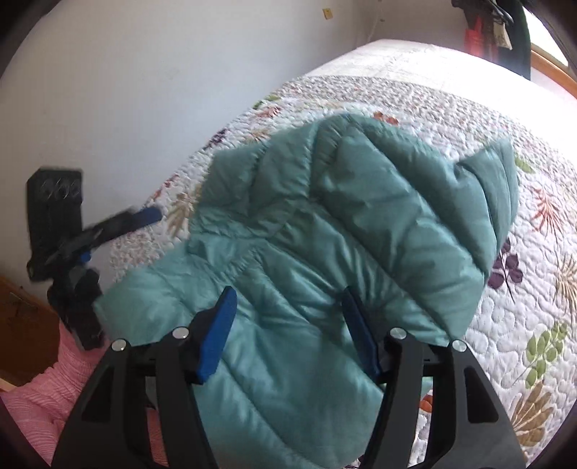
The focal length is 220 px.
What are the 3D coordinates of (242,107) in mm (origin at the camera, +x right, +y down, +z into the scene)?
(-266, -732, 1064)

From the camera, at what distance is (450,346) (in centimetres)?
6.0

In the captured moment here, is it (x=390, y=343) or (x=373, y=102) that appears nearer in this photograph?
(x=390, y=343)

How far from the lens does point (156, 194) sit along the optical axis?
0.470m

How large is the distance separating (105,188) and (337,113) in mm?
1073

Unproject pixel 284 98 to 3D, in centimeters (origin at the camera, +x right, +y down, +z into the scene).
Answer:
(-1.6, -40.3, 54.8)

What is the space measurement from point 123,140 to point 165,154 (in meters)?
0.246

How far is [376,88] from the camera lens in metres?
0.427

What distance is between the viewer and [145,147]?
832 mm

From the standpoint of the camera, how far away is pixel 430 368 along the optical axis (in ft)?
0.199

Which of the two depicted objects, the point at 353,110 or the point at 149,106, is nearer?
the point at 353,110

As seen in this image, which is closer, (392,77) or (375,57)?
(392,77)

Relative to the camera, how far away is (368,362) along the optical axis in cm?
7.1

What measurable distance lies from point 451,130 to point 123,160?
3.996 ft

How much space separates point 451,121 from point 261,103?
1.746 ft

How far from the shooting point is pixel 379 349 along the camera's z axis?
0.071 metres

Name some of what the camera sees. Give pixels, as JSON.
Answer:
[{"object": "teal quilted puffer jacket", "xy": [325, 224]}, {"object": "white wall", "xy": [126, 90]}, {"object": "floral quilt", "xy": [534, 274]}]

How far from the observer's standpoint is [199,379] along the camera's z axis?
61 mm
